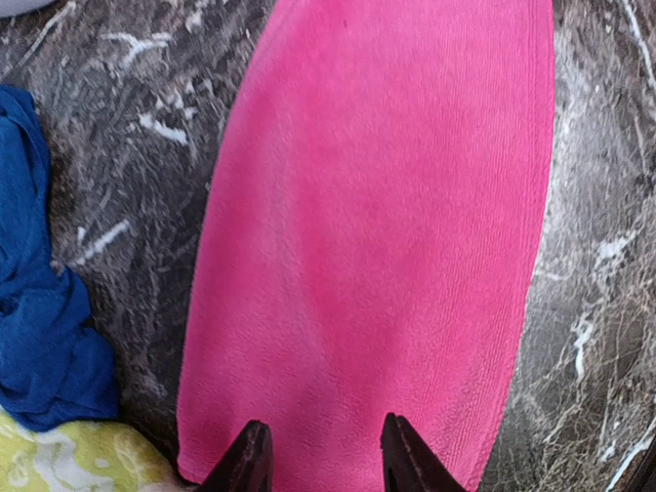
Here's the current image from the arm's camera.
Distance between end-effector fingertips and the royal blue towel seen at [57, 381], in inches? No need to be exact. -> 6 in.
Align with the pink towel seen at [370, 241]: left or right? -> Right.
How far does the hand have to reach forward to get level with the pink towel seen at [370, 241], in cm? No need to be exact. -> 7 cm.
